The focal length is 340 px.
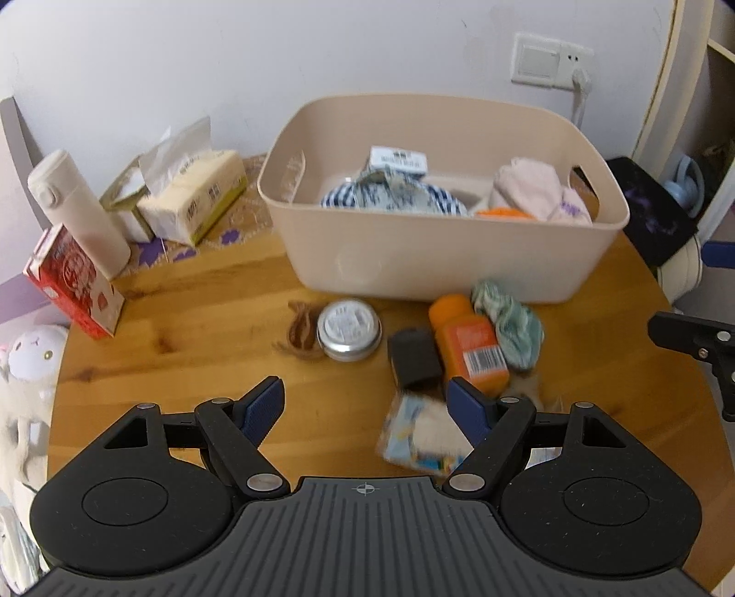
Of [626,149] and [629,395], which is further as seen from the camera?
[626,149]

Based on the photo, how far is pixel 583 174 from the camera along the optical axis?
11.46 inches

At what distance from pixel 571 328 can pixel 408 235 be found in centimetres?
19.0

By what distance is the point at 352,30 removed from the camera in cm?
35.1

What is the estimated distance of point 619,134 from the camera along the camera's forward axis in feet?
1.714

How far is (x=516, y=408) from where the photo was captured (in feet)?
0.323

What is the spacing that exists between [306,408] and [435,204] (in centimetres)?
18.0

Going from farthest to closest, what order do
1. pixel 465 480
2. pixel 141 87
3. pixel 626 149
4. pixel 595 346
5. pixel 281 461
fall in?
pixel 626 149 → pixel 141 87 → pixel 595 346 → pixel 281 461 → pixel 465 480

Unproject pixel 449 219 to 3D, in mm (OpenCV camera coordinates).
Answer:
(51, -53, 201)

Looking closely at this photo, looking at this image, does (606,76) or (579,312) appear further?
(606,76)

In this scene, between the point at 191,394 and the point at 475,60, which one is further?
the point at 475,60

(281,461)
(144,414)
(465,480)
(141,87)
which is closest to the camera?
(465,480)

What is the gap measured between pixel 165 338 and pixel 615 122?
0.850 metres

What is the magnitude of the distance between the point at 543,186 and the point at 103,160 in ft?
1.998

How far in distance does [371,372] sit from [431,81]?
42.8 centimetres

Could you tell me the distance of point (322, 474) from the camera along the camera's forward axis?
0.765ft

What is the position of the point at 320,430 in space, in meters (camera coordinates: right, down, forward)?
(-0.034, 0.095, 0.252)

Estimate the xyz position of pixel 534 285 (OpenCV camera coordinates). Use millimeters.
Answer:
(137, -17, 258)

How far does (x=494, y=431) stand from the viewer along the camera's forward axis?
0.281ft

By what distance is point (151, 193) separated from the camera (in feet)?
1.063

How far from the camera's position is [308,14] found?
322mm

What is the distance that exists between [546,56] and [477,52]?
12.5 centimetres

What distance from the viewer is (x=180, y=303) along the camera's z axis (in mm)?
331
